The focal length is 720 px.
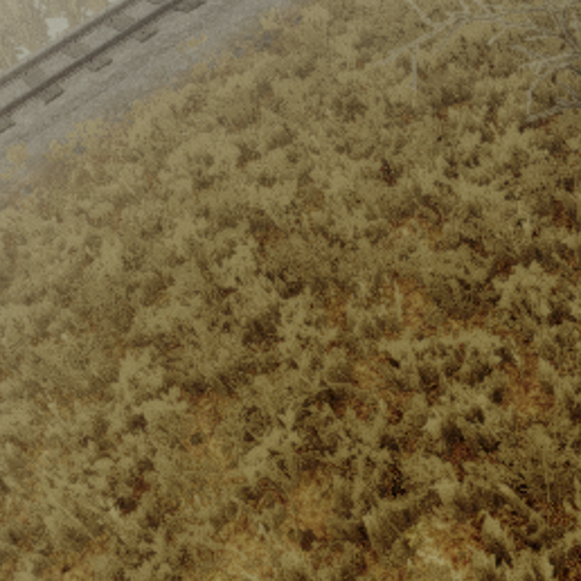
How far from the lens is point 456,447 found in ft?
19.0

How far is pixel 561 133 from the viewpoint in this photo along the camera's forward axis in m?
7.32

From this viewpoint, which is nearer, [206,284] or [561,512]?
[561,512]

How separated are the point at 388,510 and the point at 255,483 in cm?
98

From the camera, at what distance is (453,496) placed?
5.29 meters

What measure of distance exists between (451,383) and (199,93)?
20.6ft

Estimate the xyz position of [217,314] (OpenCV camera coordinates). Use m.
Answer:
(-0.74, 0.20, 7.06)

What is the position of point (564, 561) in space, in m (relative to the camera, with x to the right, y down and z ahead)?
(1.49, 1.50, 4.97)

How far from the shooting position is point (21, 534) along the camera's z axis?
6.29 meters

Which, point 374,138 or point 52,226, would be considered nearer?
point 374,138

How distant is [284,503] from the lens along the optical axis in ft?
19.3

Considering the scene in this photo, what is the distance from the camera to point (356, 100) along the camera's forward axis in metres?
9.06

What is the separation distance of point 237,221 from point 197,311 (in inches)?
43.0

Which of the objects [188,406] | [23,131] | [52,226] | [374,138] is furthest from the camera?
[23,131]

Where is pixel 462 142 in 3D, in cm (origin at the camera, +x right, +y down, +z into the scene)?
(166, -152, 757)

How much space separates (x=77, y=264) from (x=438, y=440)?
4.81 meters

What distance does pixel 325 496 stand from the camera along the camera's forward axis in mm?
5814

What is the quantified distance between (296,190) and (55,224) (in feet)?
11.5

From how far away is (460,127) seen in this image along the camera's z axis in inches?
310

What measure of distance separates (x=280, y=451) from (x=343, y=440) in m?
0.57

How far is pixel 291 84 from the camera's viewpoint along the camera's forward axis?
8992 mm

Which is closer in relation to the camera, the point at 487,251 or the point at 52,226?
the point at 487,251

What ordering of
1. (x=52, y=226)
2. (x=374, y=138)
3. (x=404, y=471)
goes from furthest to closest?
(x=52, y=226), (x=374, y=138), (x=404, y=471)
